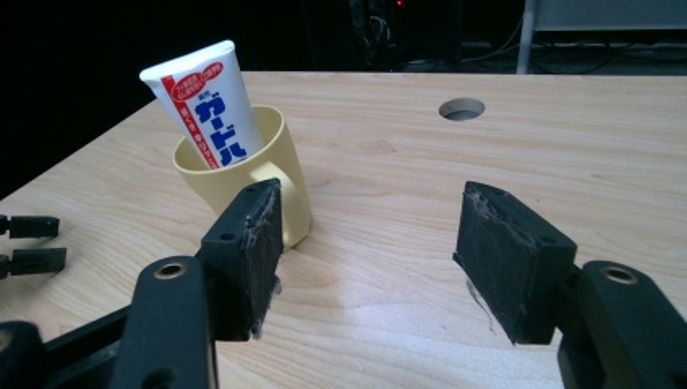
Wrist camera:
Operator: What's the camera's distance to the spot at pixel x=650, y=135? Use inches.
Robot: 11.9 inches or so.
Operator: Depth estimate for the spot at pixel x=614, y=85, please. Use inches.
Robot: Its depth is about 14.5 inches.
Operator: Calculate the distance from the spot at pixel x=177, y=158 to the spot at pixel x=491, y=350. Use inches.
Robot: They're about 9.6 inches apart.
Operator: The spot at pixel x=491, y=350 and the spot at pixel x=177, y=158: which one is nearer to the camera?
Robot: The spot at pixel x=491, y=350 is nearer.
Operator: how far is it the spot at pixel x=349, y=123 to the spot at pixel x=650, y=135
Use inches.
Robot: The distance is about 11.4 inches.
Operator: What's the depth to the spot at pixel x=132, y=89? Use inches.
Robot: The camera is 37.3 inches from the spot at pixel x=132, y=89.
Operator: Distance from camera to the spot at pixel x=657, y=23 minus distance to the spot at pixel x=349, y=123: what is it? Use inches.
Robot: That's about 32.2 inches.
